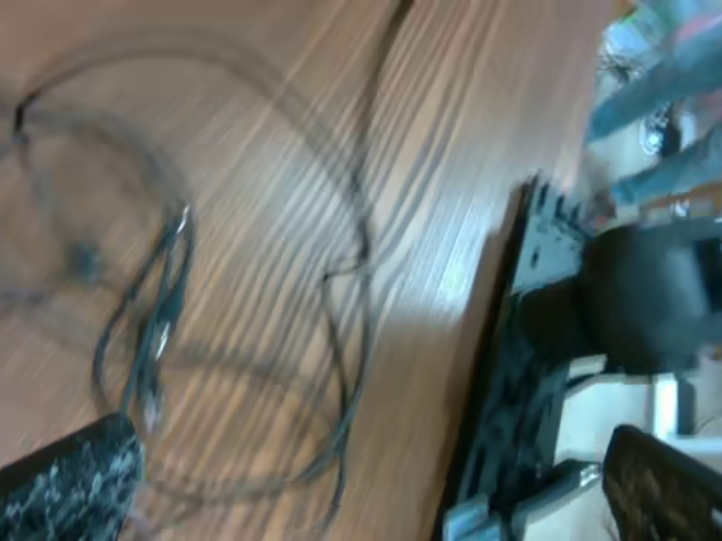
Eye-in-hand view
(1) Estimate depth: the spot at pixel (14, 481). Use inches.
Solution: 2.6
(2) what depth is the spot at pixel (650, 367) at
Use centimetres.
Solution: 25.5
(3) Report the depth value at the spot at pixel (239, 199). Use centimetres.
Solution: 33.8
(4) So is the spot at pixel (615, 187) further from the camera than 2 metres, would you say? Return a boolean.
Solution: false
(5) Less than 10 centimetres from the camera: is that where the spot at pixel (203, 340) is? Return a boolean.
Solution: false
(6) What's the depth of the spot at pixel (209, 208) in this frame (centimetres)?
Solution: 32.7
